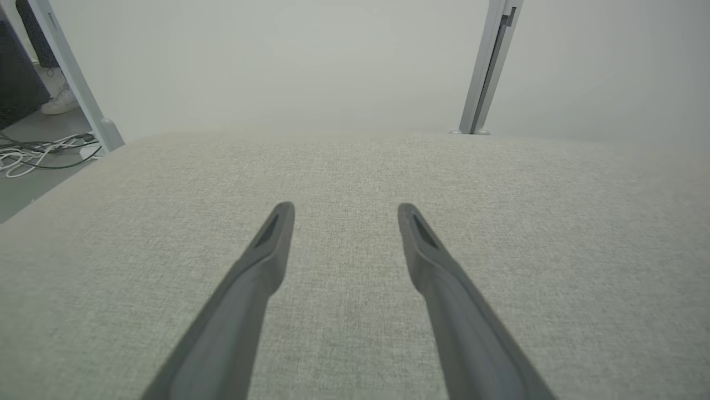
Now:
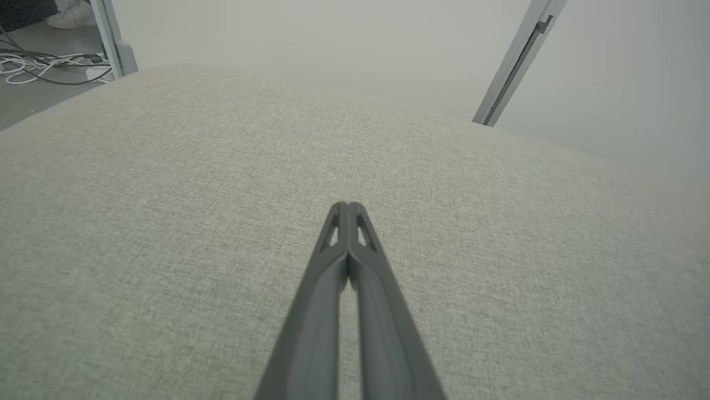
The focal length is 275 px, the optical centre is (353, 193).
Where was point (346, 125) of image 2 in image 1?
[314, 171]
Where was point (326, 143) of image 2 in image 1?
[292, 198]
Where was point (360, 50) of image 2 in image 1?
[331, 82]
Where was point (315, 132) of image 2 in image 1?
[279, 188]
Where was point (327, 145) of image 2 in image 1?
[292, 201]
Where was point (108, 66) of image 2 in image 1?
[99, 143]
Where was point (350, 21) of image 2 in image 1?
[315, 57]
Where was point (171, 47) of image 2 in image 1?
[150, 116]
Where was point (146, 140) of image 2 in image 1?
[101, 235]
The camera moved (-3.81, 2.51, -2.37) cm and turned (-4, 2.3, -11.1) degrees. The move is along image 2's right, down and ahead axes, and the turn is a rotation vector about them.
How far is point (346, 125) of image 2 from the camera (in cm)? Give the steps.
Same point in image 1: (314, 171)
Lens distortion: small
Without the rotation = (314, 171) rotated by (4, -2.3, 11.1) degrees = (309, 143)
Disparity in x = 309 − 346 = -37 px
Pixels from centre = 309 − 353 = -44 px
Depth = (focal length × move right − pixels from centre × move ahead) / disparity = (275 × (-3.81) − (-44) × (-2.37)) / (-37) = (-1047.75 − 104.28) / (-37) = -1152.03 / (-37) = 31.1 cm
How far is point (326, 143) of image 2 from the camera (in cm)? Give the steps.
Same point in image 1: (292, 198)
Lens distortion: small
Without the rotation = (292, 198) rotated by (4, -2.3, 11.1) degrees = (282, 166)
Disparity in x = 282 − 326 = -44 px
Pixels from centre = 282 − 353 = -71 px
Depth = (focal length × move right − pixels from centre × move ahead) / disparity = (275 × (-3.81) − (-71) × (-2.37)) / (-44) = (-1047.75 − 168.27) / (-44) = -1216.02 / (-44) = 27.6 cm
